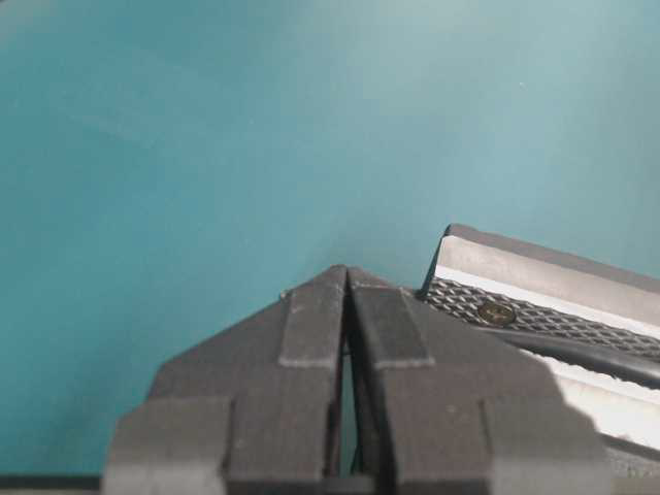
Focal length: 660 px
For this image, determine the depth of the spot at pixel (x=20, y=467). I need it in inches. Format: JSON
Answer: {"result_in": 3.3}
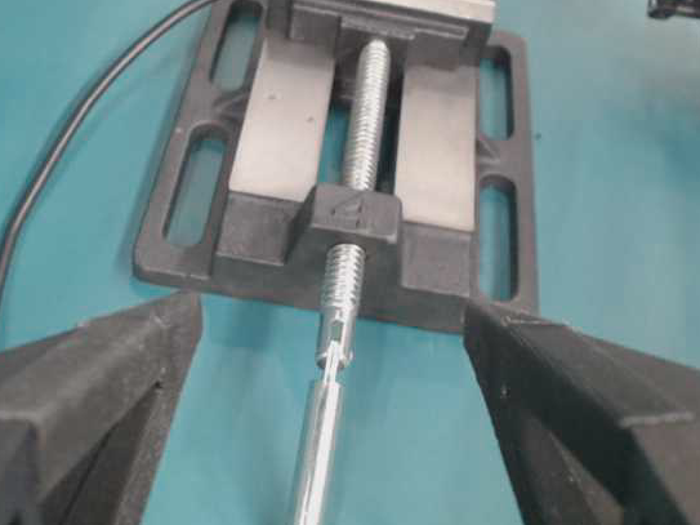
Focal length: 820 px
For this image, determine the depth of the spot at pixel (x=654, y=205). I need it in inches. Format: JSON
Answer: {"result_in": 15.8}
